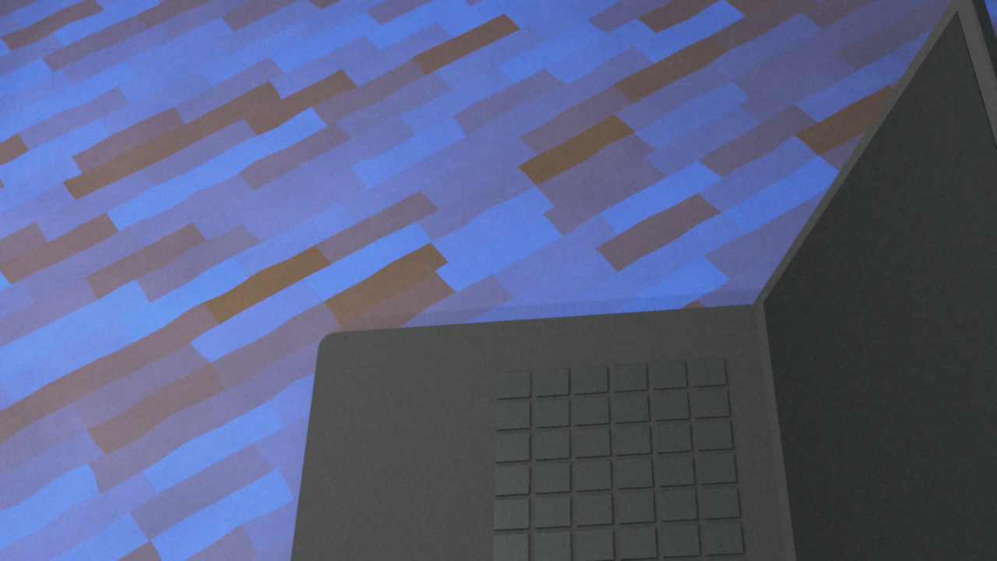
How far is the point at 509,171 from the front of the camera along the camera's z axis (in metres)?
0.89

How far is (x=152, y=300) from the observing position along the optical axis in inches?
33.66

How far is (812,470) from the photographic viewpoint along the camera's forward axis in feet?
2.21

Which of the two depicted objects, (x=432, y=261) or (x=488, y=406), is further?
(x=432, y=261)

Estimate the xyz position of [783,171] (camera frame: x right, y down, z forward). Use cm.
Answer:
(15.8, -6.0, 86.1)

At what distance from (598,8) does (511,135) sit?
4.90 inches

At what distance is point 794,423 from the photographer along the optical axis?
0.70 meters

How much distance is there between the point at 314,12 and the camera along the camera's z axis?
3.332 feet

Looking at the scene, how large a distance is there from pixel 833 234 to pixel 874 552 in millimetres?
164

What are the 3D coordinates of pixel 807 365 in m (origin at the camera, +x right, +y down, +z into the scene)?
(0.139, 0.038, 0.704)

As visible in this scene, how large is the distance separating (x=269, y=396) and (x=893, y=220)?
0.33m

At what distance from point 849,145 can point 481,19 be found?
255 mm

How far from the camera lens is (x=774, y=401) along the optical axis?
2.400ft

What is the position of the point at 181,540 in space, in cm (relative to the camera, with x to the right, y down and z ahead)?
(-15.1, 12.4, 74.3)

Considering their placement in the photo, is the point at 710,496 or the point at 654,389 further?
the point at 654,389

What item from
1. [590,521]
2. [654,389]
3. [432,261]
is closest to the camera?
[590,521]

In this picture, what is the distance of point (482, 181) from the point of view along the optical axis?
0.89 meters

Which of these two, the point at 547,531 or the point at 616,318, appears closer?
the point at 547,531

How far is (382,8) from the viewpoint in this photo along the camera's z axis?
1.01 m

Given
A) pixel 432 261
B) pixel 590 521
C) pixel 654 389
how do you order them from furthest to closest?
pixel 432 261 > pixel 654 389 > pixel 590 521

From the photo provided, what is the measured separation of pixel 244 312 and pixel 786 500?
0.31 m

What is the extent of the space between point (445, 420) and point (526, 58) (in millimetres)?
288

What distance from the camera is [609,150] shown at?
89.1 cm
